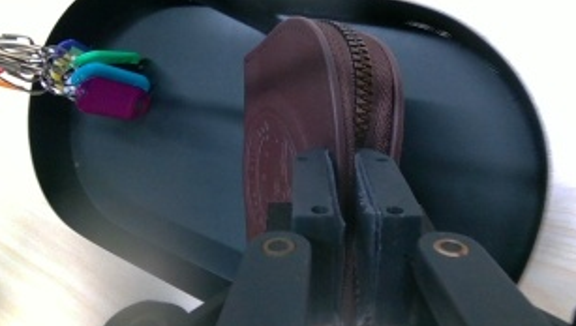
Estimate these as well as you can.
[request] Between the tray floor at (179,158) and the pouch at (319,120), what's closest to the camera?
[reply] pouch
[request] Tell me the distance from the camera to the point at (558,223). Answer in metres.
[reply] 0.154
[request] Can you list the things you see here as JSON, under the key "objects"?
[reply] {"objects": ["brown zipped pouch", "bunch of keys with colourful tags", "dark tray", "gripper jaws"]}
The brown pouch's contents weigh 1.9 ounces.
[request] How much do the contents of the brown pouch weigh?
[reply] The contents of the brown pouch weigh 1.9 ounces.
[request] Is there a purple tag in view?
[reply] Yes, there is a purple tag at the left, with the keys.
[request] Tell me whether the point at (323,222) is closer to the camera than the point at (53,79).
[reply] yes
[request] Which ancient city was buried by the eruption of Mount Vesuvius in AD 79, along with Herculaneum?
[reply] Pompeii
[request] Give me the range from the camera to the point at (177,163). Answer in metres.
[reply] 0.244
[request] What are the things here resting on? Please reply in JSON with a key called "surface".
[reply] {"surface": "a dark tray with rounded ends, on a pale surface"}
